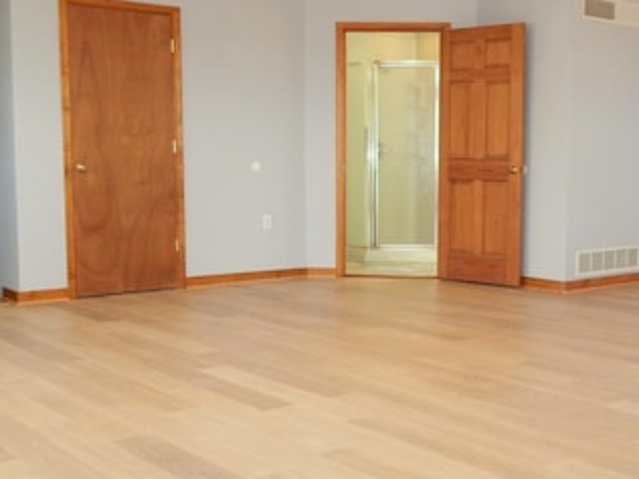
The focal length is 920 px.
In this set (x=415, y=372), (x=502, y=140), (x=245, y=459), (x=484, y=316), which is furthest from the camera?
(x=502, y=140)

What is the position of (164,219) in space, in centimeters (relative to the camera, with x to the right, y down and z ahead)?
(-117, -15, 730)

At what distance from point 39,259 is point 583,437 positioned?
4.62 metres

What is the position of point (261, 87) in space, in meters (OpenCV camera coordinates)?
(-0.45, -1.23, 7.68)

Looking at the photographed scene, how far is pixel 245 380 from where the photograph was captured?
168 inches

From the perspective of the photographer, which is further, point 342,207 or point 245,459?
point 342,207

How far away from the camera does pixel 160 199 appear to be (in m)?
7.28

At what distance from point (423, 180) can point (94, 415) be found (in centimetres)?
629

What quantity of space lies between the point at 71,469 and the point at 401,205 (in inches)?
268

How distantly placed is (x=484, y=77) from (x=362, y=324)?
103 inches

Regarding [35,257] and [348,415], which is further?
[35,257]

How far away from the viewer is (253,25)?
25.0 ft

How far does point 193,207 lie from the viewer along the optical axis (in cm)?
744

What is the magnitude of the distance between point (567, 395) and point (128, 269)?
416 cm

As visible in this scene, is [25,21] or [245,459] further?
[25,21]

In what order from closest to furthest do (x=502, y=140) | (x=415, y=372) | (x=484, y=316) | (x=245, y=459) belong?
(x=245, y=459) → (x=415, y=372) → (x=484, y=316) → (x=502, y=140)

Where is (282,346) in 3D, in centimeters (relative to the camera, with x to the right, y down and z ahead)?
(-19, 58, 504)

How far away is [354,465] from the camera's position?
3029mm

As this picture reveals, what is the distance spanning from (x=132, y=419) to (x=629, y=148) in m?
5.16

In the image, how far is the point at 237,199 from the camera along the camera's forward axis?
7.65 metres

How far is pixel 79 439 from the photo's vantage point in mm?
3437

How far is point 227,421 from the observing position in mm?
3609

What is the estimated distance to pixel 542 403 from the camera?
3742 mm
